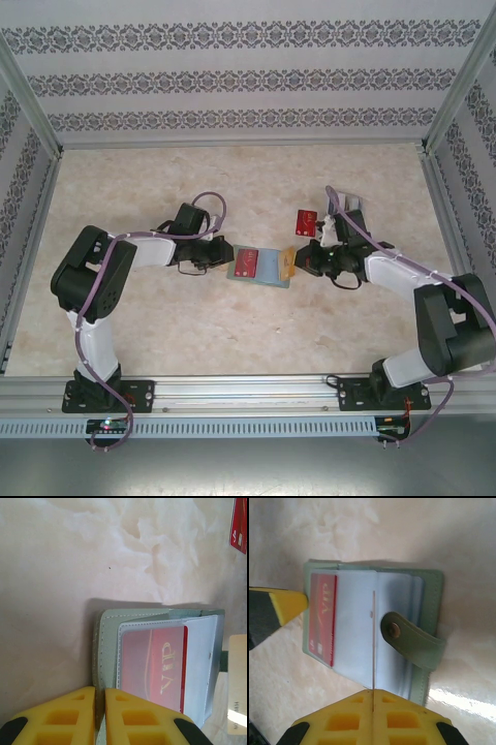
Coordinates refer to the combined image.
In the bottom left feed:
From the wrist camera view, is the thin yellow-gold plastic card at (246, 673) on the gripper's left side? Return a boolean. false
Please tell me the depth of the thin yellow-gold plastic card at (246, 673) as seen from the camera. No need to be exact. 16 centimeters
